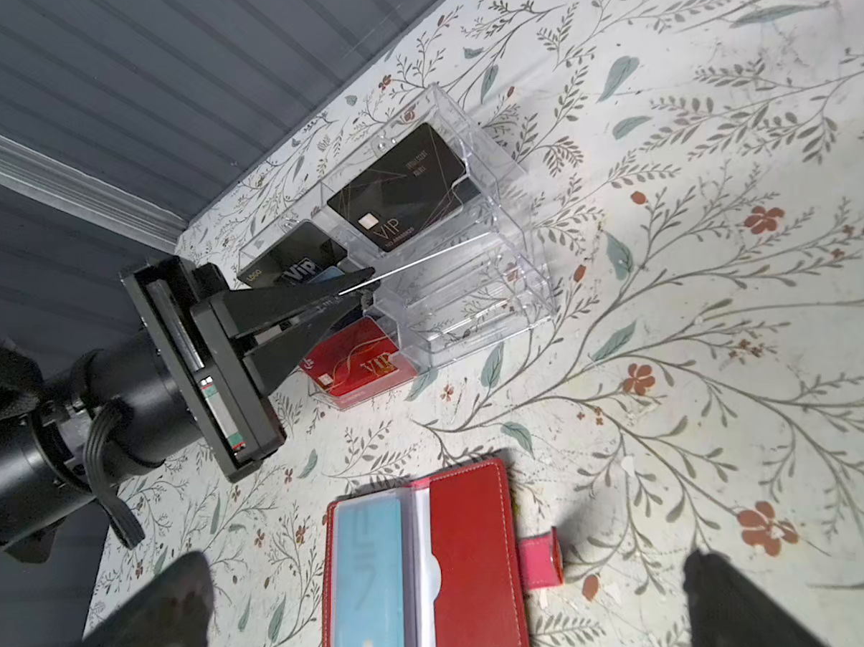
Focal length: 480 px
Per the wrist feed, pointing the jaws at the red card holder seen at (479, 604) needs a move down.
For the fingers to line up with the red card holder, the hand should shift 0.6 inches right.
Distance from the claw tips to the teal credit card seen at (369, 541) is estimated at 9.2 inches.
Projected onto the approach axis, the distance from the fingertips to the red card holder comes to 3.8 inches.
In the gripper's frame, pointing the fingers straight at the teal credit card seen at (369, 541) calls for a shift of 1.9 inches left and 6.8 inches down.
